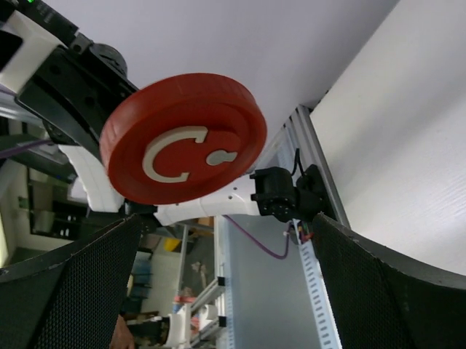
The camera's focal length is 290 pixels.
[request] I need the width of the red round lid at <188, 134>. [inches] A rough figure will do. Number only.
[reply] 4
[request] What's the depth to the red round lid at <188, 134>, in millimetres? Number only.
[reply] 177
